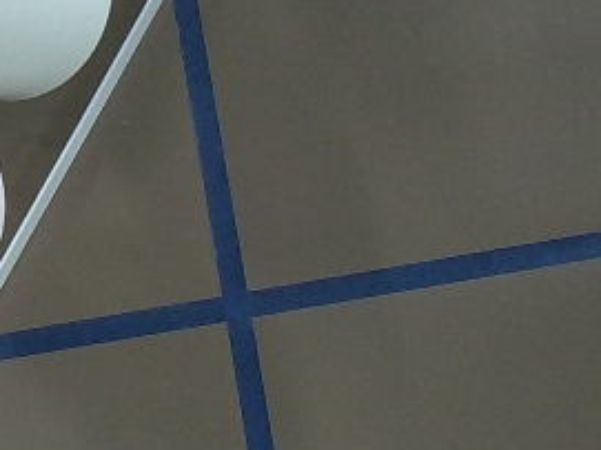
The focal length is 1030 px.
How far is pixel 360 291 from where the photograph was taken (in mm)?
393

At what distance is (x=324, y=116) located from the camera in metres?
0.402

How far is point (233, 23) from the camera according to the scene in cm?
40.7

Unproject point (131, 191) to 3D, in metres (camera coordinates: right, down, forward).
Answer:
(-0.065, -0.013, 0.396)

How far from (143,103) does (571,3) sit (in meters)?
0.172

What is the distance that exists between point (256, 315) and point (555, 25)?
16.3 cm

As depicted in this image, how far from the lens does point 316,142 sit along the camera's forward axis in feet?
1.315

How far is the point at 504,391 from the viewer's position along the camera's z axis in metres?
0.389

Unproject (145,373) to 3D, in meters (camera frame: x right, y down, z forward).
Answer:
(-0.059, 0.056, 0.387)

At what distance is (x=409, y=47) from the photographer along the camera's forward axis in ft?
1.335

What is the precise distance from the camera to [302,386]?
1.271 feet

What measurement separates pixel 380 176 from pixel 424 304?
0.171ft

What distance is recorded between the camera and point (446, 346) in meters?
0.391

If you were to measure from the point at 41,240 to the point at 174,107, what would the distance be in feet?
0.239

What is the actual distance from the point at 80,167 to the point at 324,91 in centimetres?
9.9

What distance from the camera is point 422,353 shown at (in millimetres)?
390

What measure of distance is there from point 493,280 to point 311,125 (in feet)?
0.300

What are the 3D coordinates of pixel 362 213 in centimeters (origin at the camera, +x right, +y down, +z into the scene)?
(2.4, -0.4, 39.7)
